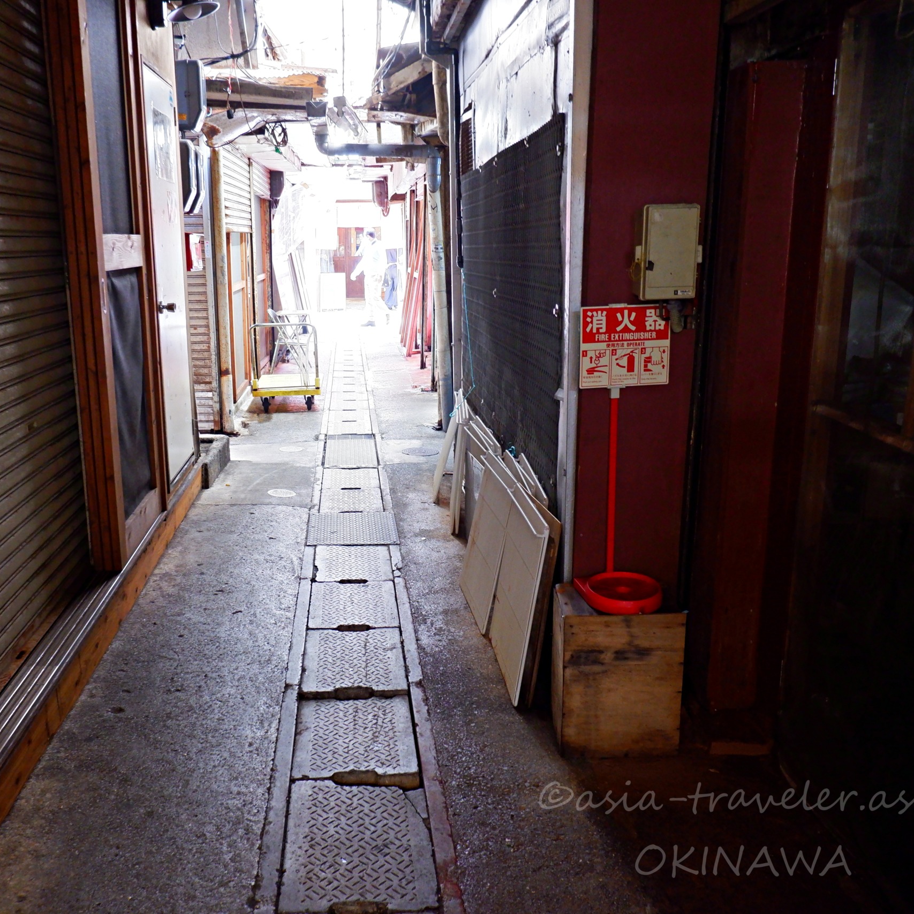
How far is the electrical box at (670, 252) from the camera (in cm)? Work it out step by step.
Opposite edges: (665, 204), (665, 300)
Actual size ≈ 26.3 cm
Size in the image = 300 - 204 = 96 px
Focal length ≈ 880 px
Distance = focal length * actual size / size in the image = 880 * 26.3 / 96 = 241.1 cm
